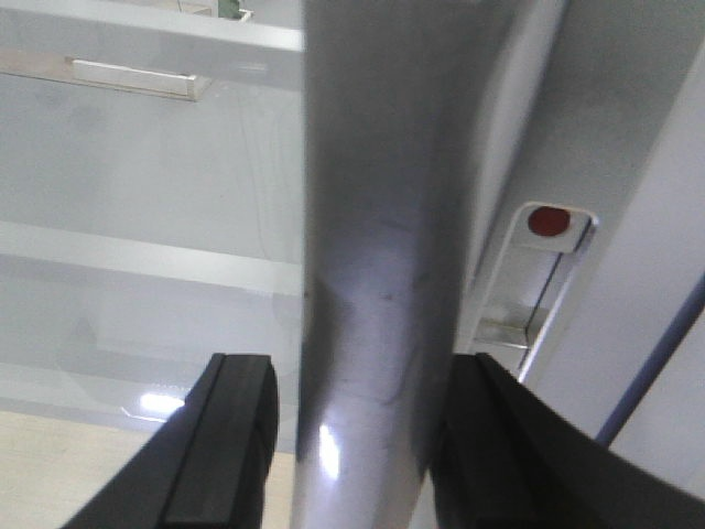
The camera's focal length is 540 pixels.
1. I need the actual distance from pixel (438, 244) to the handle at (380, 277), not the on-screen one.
0.9 centimeters.
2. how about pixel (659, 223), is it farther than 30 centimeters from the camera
No.
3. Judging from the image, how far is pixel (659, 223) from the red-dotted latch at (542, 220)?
3.6 centimeters.
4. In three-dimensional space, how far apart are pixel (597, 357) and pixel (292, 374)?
13.8 centimeters.
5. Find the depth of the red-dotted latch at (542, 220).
19.0 centimeters.
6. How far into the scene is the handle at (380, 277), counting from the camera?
7.0 centimeters.
